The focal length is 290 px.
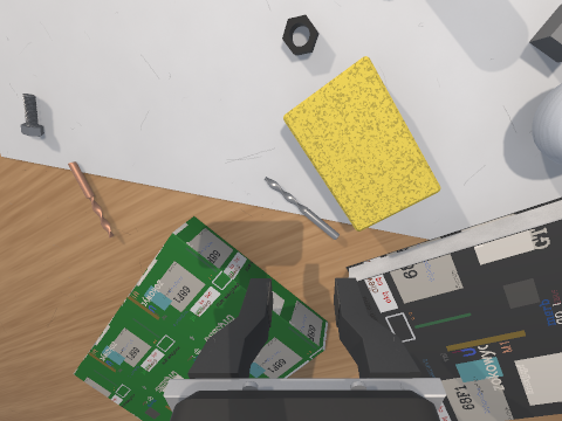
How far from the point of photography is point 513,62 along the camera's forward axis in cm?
16.4

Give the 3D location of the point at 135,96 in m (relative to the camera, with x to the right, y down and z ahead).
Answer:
(-0.110, -0.086, 0.230)

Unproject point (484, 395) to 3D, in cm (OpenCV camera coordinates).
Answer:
(16.6, 15.2, 22.7)

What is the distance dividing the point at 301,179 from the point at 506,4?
159 mm

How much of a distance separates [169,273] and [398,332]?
0.624 feet

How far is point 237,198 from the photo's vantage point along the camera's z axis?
0.794 ft

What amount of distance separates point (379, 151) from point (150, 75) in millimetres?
174

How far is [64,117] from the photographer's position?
0.251m

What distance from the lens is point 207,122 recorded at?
0.224m

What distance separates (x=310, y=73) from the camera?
194mm

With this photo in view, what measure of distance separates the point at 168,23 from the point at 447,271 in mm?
256

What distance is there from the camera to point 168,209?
26.4 cm

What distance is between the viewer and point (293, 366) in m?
0.254

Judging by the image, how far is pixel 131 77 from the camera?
225 millimetres

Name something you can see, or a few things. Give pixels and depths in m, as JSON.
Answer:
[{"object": "sponge", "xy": [362, 146], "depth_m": 0.174}, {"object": "book", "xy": [541, 304], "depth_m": 0.188}, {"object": "box", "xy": [184, 319], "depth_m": 0.262}, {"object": "nut", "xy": [290, 30], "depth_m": 0.180}]
